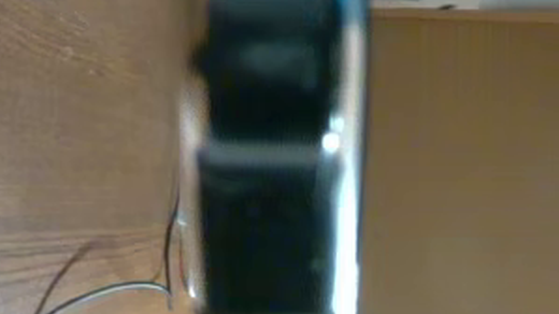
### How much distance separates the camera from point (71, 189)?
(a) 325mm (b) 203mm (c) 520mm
c

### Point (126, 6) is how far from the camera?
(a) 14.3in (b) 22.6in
b

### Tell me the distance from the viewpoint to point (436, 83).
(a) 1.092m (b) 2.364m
a

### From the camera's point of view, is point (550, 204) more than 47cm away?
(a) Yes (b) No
a

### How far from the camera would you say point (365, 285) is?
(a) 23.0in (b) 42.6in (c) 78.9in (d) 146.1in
b

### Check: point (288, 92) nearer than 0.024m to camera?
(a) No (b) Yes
a

